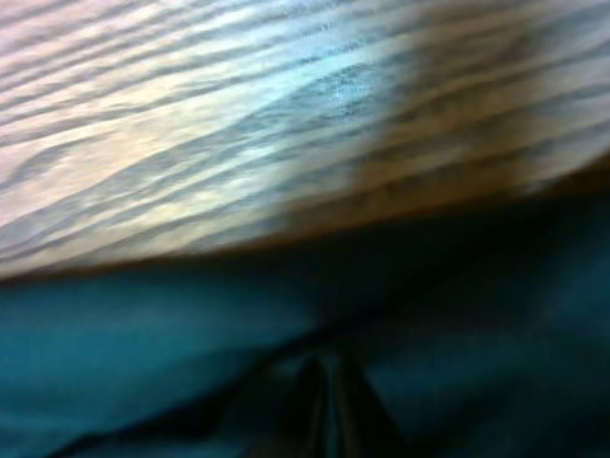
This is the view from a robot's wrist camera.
Pixel x=179, y=115 and pixel x=207, y=108: distance, in millimeters? Roughly is fine. Just the number.
Answer:
8
Has pixel x=381, y=356 got more than 200 millimetres of space between it and the camera?
Answer:
no
I'd like the distance from the camera to pixel x=569, y=222. Report lengths in millimeters. Roughly is fine. Just the number.
Answer:
91
What distance separates pixel x=502, y=244 from the camera, in millimeters? Roughly is fine. Just the number.
Answer:
98
what depth is pixel x=422, y=120 at
Report lengths in millimeters. Roughly is fine. Just the number.
Answer:
90
